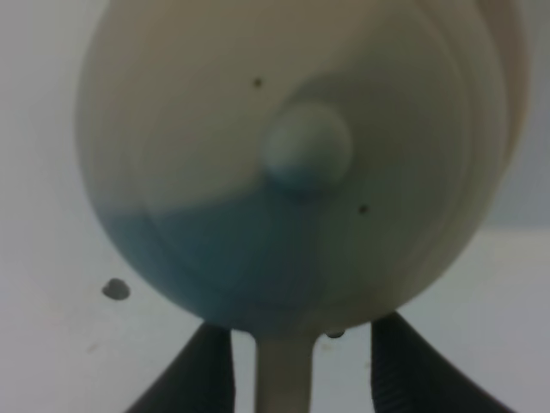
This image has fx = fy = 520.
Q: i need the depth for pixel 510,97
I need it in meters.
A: 0.152 meters
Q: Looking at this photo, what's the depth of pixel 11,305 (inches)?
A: 6.8 inches
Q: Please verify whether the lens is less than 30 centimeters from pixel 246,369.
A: Yes
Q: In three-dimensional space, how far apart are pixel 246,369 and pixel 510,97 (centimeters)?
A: 11.9 centimeters
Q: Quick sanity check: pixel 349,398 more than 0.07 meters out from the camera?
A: Yes
